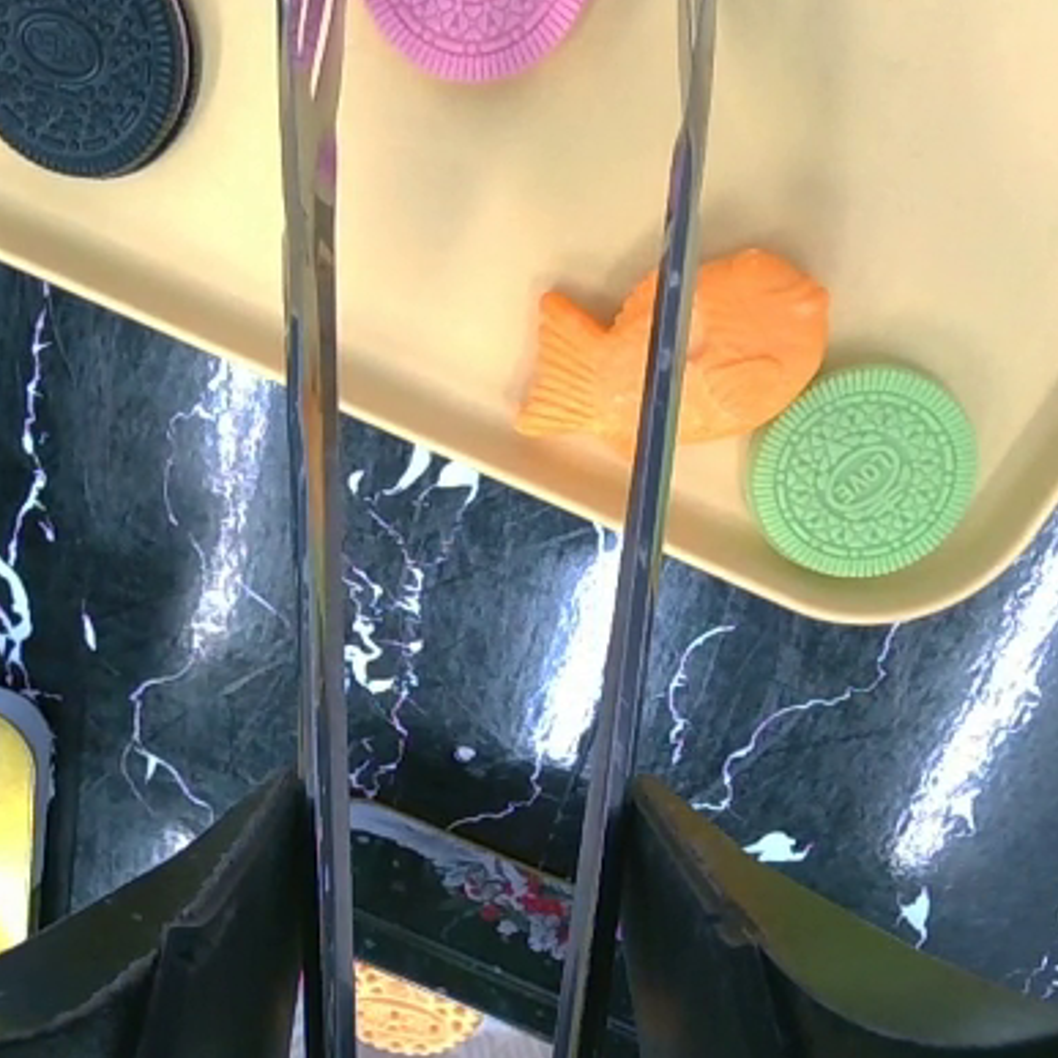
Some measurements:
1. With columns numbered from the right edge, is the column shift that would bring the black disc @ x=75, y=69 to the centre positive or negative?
Negative
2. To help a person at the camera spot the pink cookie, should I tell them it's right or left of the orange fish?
Left
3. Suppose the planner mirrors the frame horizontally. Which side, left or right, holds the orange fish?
Left
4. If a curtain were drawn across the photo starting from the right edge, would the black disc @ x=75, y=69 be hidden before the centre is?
No
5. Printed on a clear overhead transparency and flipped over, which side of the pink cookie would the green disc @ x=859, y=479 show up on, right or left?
Left
